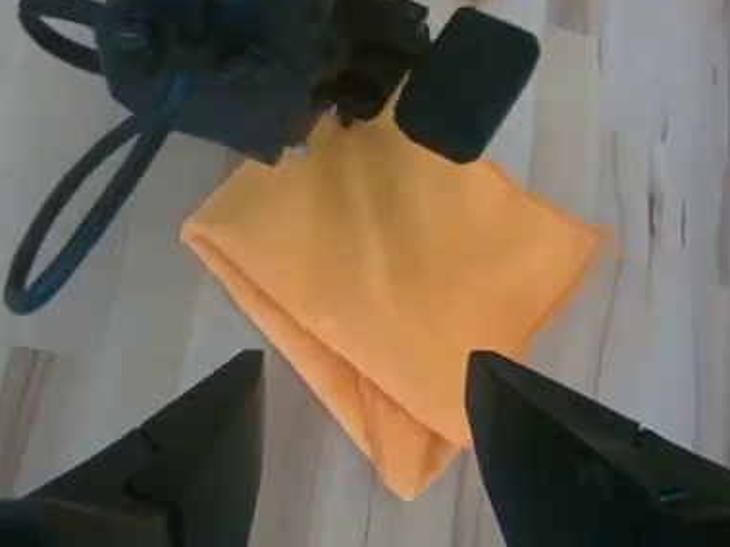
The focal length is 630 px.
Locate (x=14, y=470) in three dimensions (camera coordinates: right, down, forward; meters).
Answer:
(-0.174, 0.098, 0.294)

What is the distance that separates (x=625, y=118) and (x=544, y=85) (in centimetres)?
5.5

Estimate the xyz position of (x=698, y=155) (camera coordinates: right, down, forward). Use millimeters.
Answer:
(208, -75, 410)

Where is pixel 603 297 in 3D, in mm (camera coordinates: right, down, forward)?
(138, 14, 378)

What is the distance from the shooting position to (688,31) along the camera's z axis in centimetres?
42.8

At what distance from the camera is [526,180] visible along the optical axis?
0.38 metres

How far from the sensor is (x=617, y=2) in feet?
1.39

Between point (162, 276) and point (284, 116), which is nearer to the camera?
point (284, 116)

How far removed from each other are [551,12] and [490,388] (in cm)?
37.9

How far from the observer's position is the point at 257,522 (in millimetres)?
314

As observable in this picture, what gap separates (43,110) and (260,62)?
0.23 meters

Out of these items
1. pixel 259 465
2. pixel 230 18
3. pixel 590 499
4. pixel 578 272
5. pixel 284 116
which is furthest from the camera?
pixel 578 272

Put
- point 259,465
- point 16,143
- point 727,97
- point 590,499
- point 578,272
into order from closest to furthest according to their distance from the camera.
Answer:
point 590,499
point 259,465
point 16,143
point 578,272
point 727,97

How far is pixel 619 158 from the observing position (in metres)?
0.40

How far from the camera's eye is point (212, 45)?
16.5cm

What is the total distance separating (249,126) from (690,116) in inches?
13.05

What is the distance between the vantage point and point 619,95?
16.07 inches

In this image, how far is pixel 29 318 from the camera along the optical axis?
1.016 ft

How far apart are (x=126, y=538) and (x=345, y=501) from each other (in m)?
0.30

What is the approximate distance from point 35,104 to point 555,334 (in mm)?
321

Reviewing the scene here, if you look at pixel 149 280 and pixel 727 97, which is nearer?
pixel 149 280

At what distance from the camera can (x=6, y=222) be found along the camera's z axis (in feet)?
1.04

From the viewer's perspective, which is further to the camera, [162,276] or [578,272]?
[578,272]
